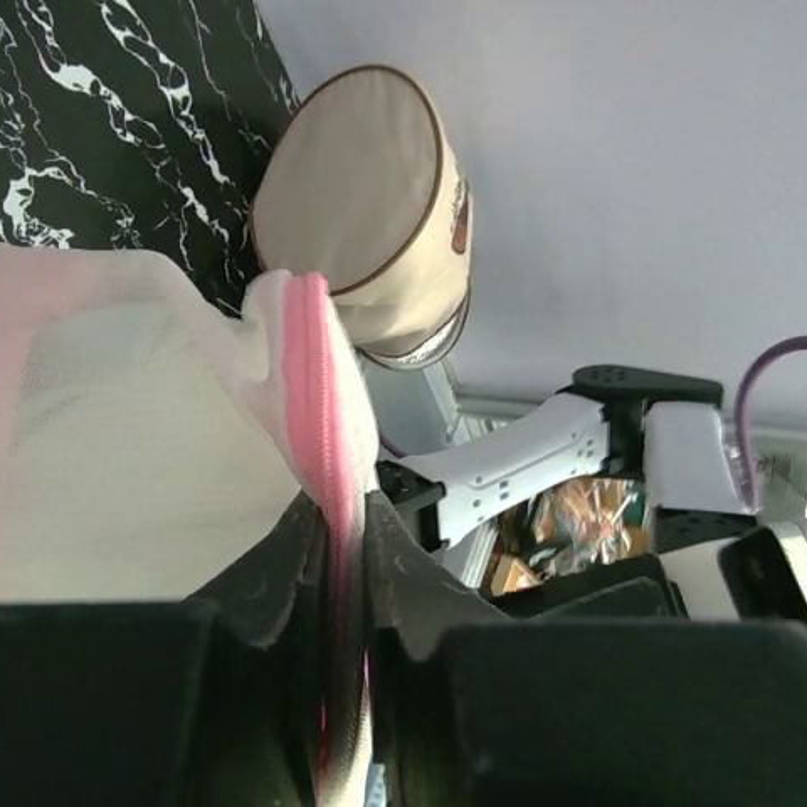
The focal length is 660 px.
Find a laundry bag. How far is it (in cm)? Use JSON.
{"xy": [363, 200], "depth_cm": 43.1}
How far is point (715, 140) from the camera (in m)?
0.495
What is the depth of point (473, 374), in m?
0.834
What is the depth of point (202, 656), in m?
0.032
